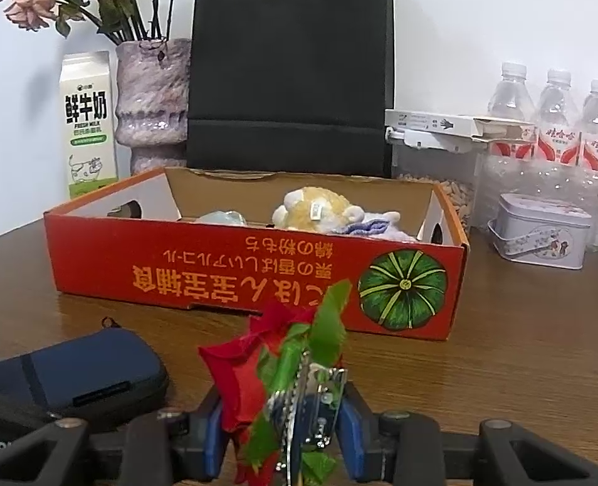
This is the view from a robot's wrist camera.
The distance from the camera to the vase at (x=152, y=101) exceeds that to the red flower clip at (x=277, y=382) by 46.9 cm.
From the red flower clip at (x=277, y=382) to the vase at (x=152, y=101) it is 55.4 cm.
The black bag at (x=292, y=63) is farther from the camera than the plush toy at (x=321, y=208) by 17.8 cm.
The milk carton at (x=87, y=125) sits 58.8 cm from the camera.
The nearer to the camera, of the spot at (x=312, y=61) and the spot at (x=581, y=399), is the spot at (x=581, y=399).
